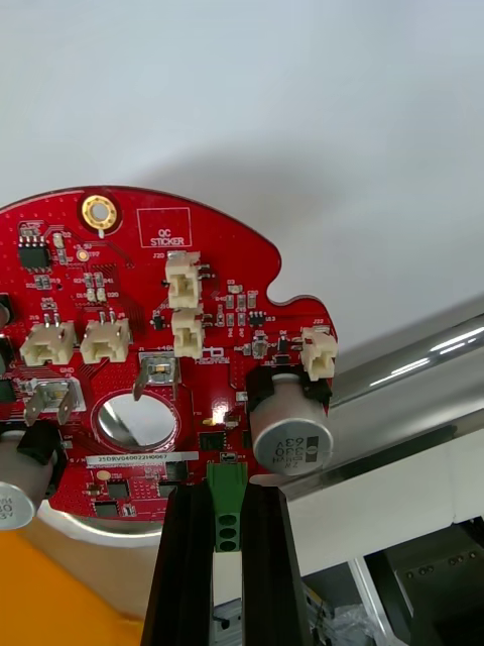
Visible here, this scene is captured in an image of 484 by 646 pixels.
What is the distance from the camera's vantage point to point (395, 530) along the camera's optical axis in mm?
236

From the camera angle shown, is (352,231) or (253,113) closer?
(253,113)

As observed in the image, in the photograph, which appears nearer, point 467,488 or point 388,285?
point 388,285

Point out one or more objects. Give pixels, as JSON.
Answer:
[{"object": "circuit board", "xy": [151, 302]}, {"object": "green connector", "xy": [227, 486]}]

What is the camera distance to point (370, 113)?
11.4 cm

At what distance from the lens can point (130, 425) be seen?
0.524 ft

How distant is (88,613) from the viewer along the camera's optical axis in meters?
0.225

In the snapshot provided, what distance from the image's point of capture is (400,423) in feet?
0.548

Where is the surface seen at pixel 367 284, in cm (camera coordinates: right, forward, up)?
(4.9, 14.3, 1.0)

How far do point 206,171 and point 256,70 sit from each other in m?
0.029

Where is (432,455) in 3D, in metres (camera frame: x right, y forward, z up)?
(0.103, 0.203, -0.074)

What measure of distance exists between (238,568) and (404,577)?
0.340 meters

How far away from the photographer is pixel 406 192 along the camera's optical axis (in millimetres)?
127

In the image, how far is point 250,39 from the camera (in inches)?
3.99

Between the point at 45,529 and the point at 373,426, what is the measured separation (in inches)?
6.41

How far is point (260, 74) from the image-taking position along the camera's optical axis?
4.16 inches

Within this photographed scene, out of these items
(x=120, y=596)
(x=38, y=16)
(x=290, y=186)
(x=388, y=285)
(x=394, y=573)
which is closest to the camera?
(x=38, y=16)

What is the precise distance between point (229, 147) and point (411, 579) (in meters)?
0.541
